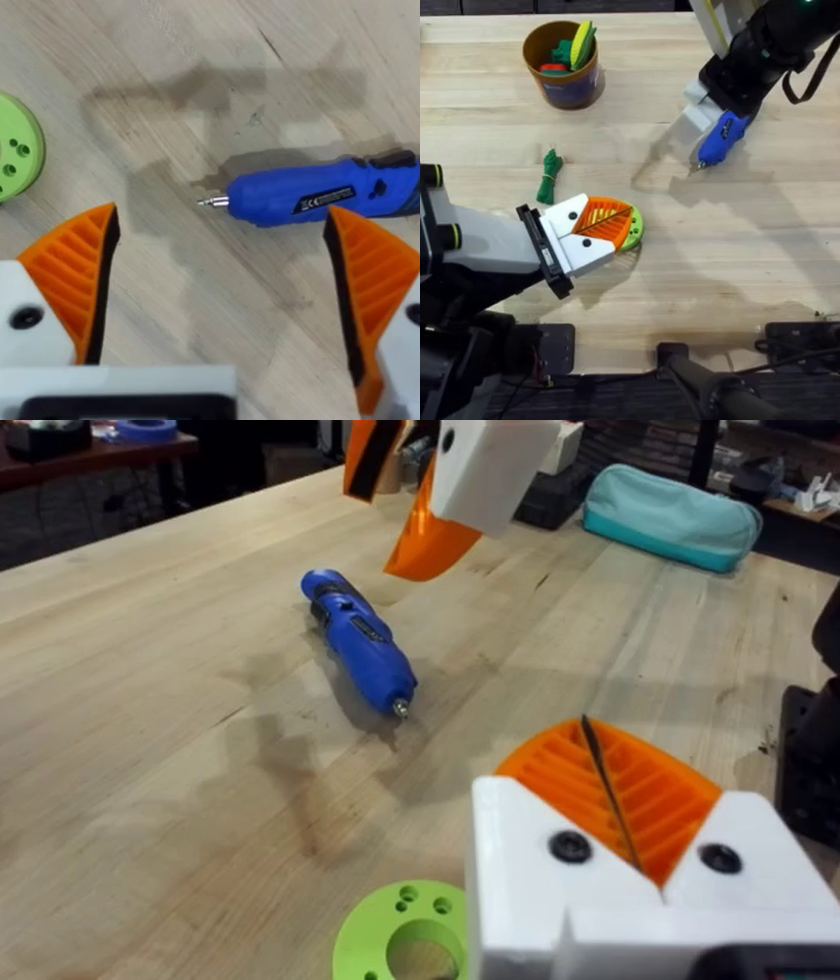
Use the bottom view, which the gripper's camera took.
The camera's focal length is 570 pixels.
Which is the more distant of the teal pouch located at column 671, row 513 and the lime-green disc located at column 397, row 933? teal pouch
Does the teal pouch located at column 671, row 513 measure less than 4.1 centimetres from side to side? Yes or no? No.
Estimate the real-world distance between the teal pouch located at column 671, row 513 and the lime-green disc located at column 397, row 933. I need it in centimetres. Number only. 70.3
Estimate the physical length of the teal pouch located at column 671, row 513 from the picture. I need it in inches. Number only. 9.3
